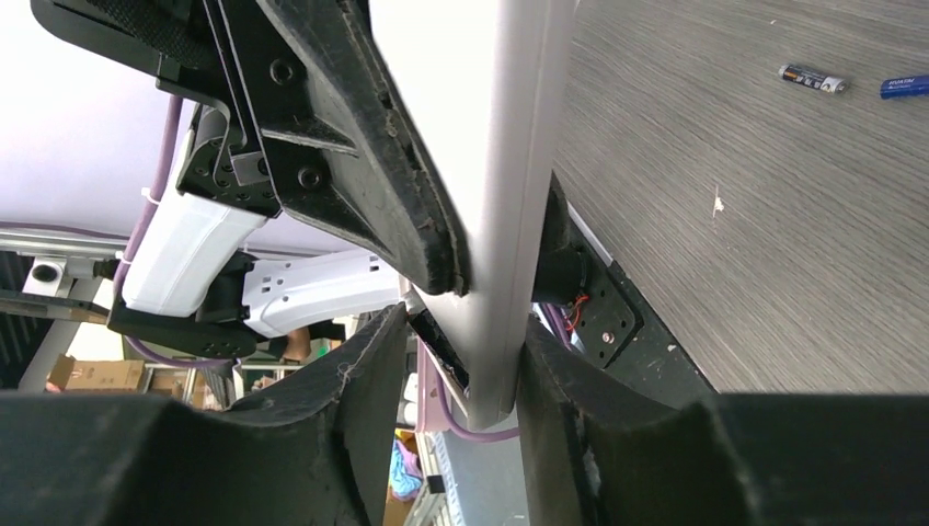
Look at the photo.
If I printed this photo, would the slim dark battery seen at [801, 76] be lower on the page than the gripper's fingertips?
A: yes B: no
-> B: no
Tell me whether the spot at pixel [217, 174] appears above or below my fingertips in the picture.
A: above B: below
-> A: above
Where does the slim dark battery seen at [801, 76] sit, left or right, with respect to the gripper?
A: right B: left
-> A: right
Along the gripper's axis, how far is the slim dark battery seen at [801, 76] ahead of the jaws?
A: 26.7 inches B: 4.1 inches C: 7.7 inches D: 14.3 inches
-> C: 7.7 inches
